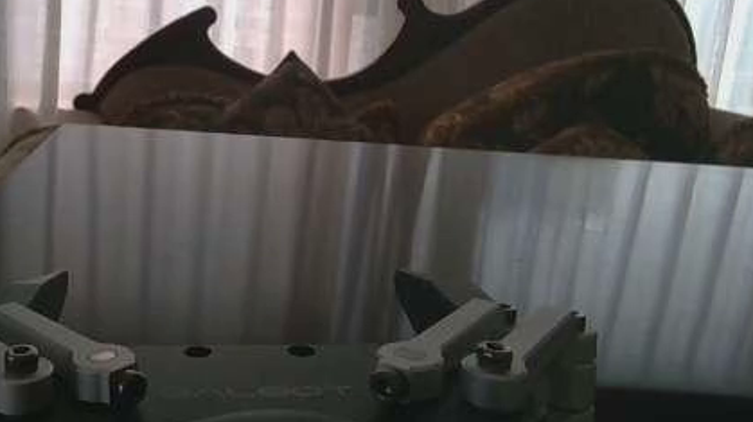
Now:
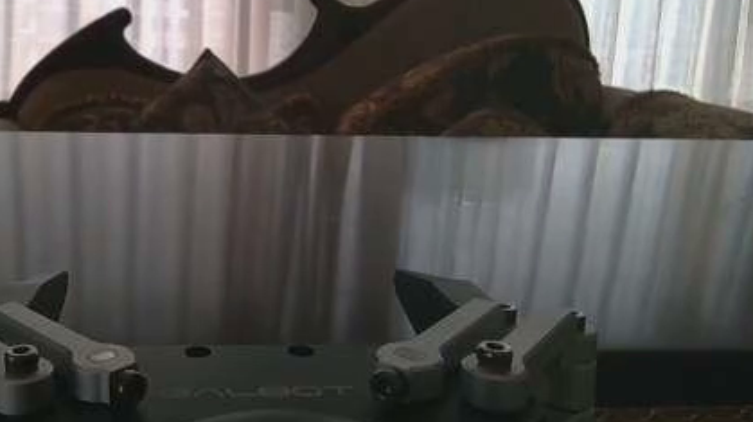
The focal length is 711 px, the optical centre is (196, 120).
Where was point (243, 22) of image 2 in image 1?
[325, 25]
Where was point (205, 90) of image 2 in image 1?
[289, 93]
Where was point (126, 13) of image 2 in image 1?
[212, 11]
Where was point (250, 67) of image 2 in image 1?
[330, 71]
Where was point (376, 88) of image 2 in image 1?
[462, 99]
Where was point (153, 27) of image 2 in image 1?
[235, 27]
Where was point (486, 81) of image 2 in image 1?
[581, 97]
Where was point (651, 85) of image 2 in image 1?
out of view
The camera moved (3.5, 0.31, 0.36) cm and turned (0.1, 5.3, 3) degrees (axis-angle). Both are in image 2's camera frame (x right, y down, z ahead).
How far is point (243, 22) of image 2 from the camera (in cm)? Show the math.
In image 1: (325, 25)
Lens distortion: small
Without the rotation = (325, 25) rotated by (-0.1, -5.3, -3) degrees = (253, 23)
Parallax in x = 253 − 243 = 10 px
Pixels from centre = 253 − 196 = 57 px
Depth = (focal length × move right − pixels from centre × move ahead) ÷ parallax = (711 × 3.5 − 57 × 0.36) ÷ 10 = (2488.5 − 20.52) ÷ 10 = 2467.98 ÷ 10 = 246.8 cm
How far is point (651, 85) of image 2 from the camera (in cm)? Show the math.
In image 1: out of view, so can't triangulate
Estimated depth ≈ 270.3 cm
